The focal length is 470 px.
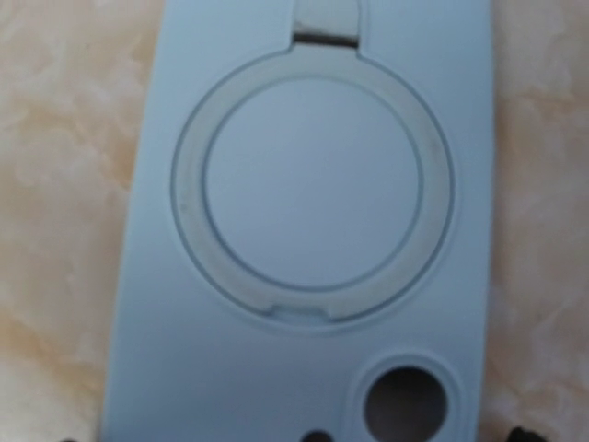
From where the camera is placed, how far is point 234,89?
0.096 m

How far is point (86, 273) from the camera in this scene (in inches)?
4.06

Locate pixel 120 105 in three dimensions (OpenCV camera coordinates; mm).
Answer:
(-41, -28, 109)

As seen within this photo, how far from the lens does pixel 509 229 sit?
4.02 inches

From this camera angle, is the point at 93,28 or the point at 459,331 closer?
the point at 459,331

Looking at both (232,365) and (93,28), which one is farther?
(93,28)

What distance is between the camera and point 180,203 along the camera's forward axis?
0.092 meters

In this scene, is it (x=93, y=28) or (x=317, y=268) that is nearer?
(x=317, y=268)

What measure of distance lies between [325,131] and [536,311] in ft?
0.207

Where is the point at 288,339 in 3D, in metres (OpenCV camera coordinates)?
(0.000, 0.022, 0.088)

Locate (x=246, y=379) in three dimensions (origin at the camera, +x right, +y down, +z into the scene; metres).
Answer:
(-0.008, 0.030, 0.087)

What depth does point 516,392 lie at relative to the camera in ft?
0.318

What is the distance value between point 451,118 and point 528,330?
0.167ft

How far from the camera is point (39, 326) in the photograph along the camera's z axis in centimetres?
10.2

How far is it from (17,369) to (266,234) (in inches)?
2.75

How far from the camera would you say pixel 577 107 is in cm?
10.6

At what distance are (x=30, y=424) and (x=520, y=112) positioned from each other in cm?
14.0

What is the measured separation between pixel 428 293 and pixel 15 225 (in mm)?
97

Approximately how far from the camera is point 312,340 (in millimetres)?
88

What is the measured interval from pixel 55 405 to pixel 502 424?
103 millimetres

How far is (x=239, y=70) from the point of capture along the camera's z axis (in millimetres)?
96
